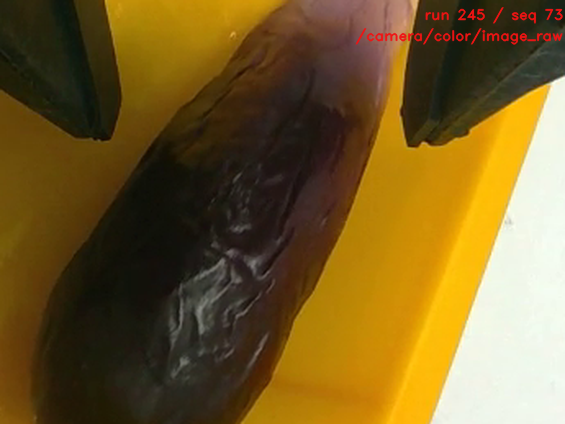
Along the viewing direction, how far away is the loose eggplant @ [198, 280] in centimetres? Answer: 11.1
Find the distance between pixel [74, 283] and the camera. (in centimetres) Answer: 12.0
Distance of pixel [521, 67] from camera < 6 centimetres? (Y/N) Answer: N
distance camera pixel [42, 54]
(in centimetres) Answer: 9.8
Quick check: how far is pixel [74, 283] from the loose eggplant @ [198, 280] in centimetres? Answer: 2.4
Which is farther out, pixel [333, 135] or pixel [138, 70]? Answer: pixel [138, 70]
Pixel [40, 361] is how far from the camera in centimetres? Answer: 12.1
